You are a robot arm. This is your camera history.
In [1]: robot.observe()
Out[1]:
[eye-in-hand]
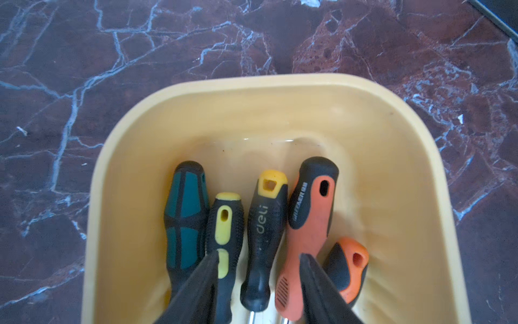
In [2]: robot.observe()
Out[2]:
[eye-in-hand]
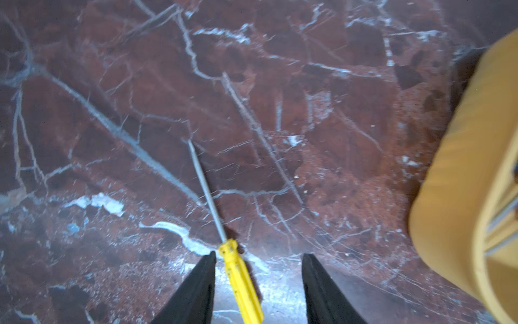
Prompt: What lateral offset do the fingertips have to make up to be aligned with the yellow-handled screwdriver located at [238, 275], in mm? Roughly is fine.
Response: left by 16 mm

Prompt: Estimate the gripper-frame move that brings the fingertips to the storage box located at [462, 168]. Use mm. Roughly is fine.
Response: right by 150 mm / up by 24 mm / forward by 54 mm

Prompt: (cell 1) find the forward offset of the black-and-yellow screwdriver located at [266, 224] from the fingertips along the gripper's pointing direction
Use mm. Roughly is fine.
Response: 26 mm

